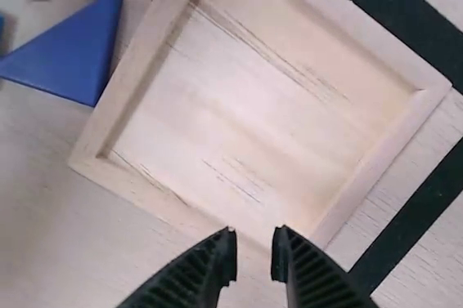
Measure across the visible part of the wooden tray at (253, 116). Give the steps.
Actual size: about 12.5 cm
Edge pixels: (131, 42), (379, 178)
Apparent size = sqrt((379 - 131)^2 + (178 - 42)^2) = 283 px
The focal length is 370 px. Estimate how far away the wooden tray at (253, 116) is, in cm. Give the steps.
Distance from the camera = focal length * actual size / apparent size = 370 * 12.5 / 283 = 16.3 cm
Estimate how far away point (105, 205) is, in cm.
18.1
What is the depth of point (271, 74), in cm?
16.3
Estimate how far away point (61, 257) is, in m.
0.190
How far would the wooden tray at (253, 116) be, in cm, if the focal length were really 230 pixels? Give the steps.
Distance from the camera = focal length * actual size / apparent size = 230 * 12.5 / 283 = 10.2 cm
